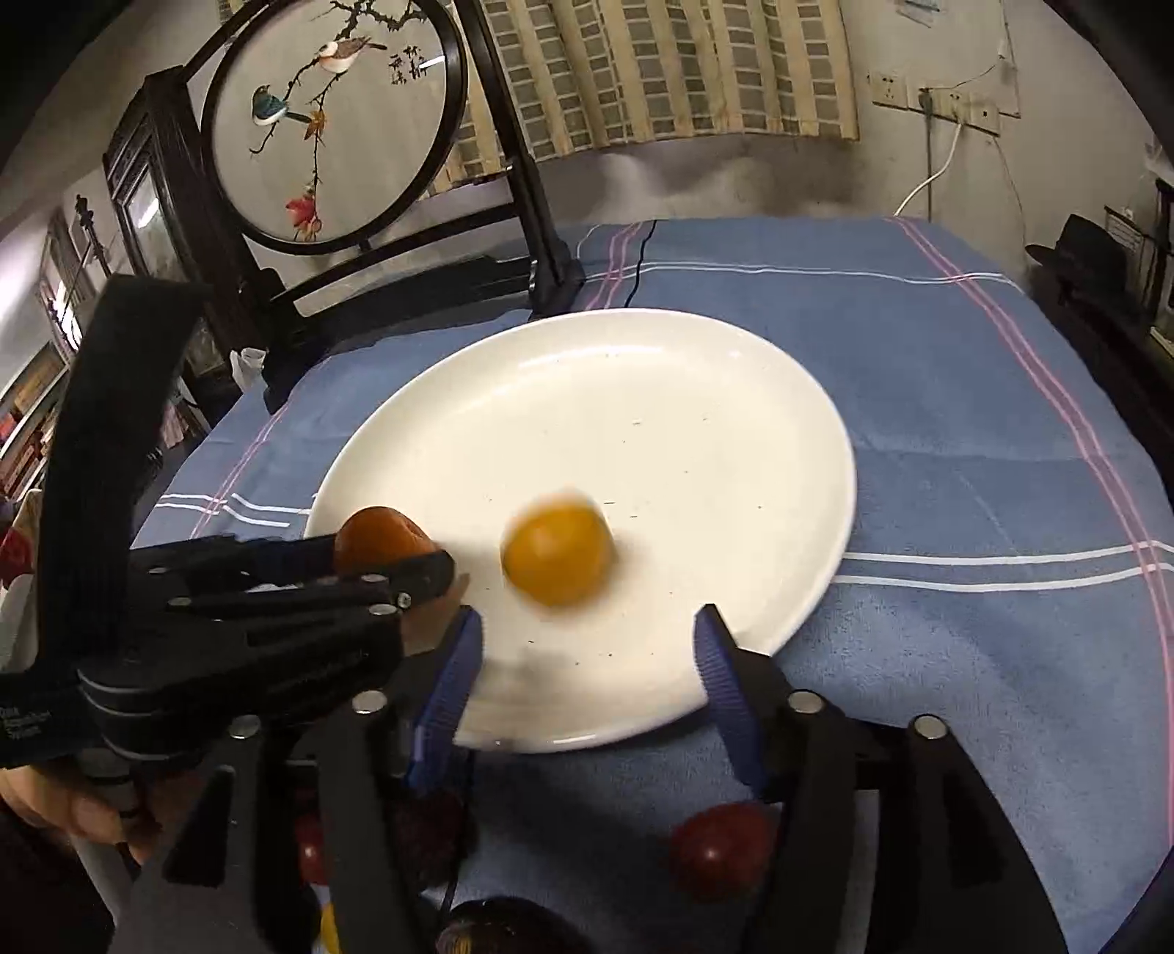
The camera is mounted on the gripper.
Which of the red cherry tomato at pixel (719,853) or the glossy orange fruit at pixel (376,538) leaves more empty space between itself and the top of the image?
The red cherry tomato.
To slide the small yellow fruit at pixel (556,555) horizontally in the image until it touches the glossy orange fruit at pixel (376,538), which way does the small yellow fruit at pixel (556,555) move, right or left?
Left.
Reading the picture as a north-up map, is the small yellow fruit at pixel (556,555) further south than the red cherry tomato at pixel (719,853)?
No.
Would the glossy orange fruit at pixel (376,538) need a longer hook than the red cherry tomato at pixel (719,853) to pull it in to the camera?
Yes.
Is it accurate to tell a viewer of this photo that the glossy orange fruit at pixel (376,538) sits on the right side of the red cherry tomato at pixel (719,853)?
No.
